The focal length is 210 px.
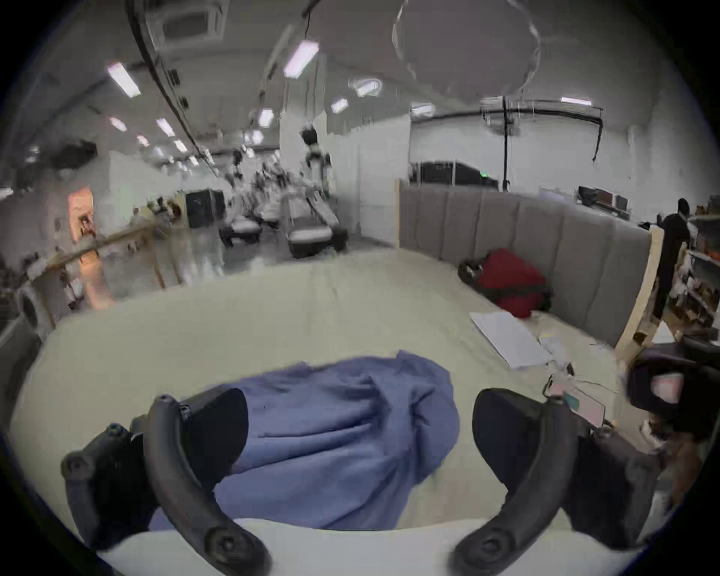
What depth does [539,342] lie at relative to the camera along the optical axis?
1.320ft

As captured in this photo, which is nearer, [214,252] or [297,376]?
[297,376]

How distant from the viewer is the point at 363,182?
3.025 m

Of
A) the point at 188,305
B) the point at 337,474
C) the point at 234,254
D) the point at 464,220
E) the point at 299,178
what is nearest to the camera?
the point at 337,474

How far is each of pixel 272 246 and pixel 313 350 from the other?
10.082 ft

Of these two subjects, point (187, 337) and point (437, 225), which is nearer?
point (187, 337)

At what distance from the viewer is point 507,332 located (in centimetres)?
44.9

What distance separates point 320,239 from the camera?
91.14 inches

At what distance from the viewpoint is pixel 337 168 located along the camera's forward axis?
3.495 metres

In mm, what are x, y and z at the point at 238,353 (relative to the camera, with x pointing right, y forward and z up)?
(-259, 394, -138)

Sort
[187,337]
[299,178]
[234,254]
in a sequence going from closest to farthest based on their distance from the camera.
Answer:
1. [187,337]
2. [299,178]
3. [234,254]

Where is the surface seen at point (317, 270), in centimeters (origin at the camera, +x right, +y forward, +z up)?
(-17.2, 84.4, 7.5)

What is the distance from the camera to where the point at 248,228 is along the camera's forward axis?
311.2 cm

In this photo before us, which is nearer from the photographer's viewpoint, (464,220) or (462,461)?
(462,461)

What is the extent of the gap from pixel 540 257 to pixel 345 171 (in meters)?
3.486

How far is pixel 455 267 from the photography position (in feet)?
2.806

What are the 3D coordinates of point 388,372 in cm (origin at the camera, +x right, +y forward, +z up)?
(4.8, 34.2, -14.3)

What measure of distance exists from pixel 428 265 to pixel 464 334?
0.474 metres

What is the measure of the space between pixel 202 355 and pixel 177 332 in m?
0.163

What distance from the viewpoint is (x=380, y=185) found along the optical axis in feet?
9.033

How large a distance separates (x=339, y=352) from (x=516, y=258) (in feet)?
1.936

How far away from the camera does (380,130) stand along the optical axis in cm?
244.1

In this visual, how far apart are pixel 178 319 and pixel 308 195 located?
210.3 cm
